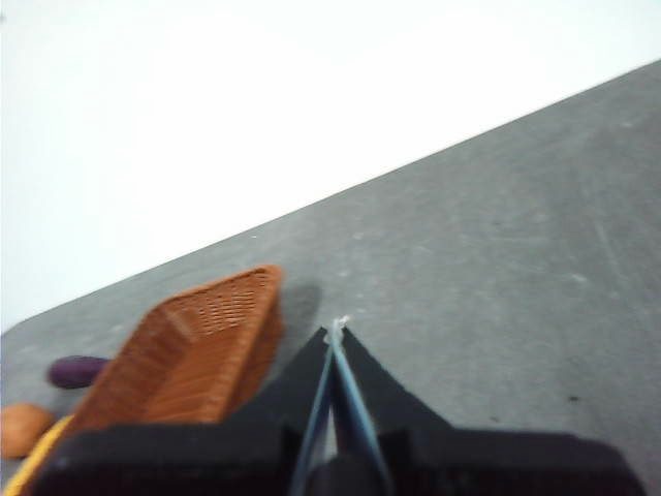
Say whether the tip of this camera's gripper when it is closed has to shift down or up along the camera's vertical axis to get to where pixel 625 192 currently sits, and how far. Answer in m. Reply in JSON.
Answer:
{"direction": "up", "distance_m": 0.078}

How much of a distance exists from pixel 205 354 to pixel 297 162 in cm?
36.3

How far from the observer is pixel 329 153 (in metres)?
0.761

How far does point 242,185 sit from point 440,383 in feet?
1.807

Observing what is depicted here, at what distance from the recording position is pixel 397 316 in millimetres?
446

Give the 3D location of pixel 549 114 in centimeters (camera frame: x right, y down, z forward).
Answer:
(30.6, -19.2, 67.9)

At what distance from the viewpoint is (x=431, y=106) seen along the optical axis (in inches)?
27.94

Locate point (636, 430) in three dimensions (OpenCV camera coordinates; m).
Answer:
(0.172, 0.106, 0.269)

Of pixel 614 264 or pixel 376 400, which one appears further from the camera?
pixel 614 264

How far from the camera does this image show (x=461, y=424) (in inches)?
12.64

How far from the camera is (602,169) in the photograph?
0.503 metres

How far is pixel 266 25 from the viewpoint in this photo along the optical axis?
2.199 feet

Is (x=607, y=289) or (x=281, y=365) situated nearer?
(x=607, y=289)

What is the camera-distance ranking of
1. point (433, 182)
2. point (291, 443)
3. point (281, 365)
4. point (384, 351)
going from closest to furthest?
1. point (291, 443)
2. point (384, 351)
3. point (281, 365)
4. point (433, 182)

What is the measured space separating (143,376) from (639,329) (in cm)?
47.2

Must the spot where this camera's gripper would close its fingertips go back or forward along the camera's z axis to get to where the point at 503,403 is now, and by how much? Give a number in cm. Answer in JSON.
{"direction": "forward", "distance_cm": 18.8}

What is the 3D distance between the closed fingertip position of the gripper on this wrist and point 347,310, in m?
0.363

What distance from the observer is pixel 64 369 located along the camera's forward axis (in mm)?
599

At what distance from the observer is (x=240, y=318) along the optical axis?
553 mm

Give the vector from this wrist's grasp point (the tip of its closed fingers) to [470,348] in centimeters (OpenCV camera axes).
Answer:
(10.5, 5.6, 24.0)

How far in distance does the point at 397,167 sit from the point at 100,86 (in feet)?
1.594

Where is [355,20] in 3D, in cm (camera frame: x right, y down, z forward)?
(2.4, -31.7, 65.6)

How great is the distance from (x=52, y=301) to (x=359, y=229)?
0.696 meters

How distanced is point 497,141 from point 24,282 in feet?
3.018

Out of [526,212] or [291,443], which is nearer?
[291,443]

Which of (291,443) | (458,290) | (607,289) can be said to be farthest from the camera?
(458,290)

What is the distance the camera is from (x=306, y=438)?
8.1cm
